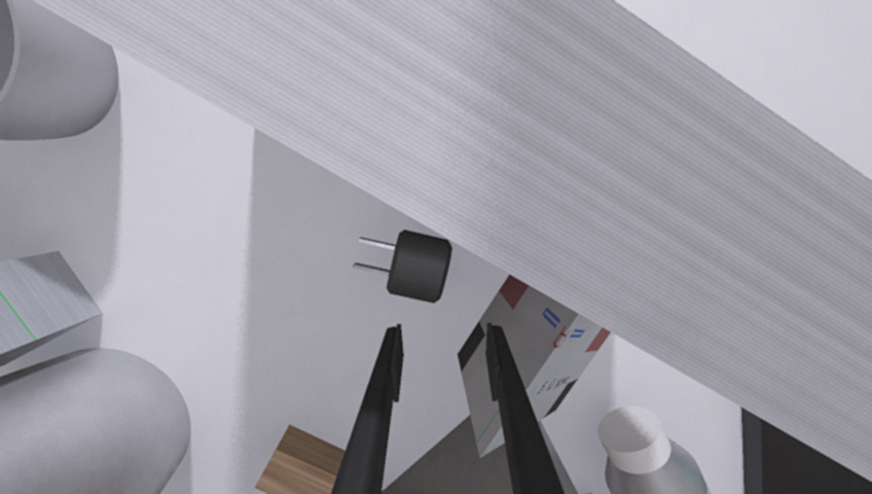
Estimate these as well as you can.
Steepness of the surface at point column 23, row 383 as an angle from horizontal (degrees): 85°
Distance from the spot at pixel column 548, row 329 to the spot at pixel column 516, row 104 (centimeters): 9.7 centimetres
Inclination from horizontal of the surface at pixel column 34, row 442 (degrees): 87°
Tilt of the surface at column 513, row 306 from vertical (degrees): 0°
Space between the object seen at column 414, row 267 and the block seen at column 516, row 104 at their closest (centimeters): 1.1 centimetres
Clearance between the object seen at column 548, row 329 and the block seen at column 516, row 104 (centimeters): 0.3 centimetres
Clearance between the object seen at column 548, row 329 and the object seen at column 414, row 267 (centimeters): 2.8 centimetres
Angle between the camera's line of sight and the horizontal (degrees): 81°
